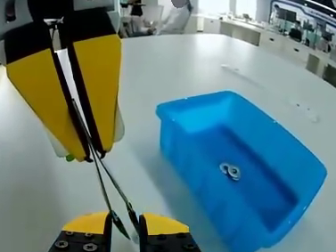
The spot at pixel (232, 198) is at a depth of 0.122 meters.
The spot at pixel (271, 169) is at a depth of 0.200 meters.
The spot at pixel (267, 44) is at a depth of 2.170 meters.
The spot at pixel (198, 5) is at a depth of 3.811 meters.
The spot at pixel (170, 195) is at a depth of 0.170 meters.
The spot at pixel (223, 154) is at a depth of 0.220 meters.
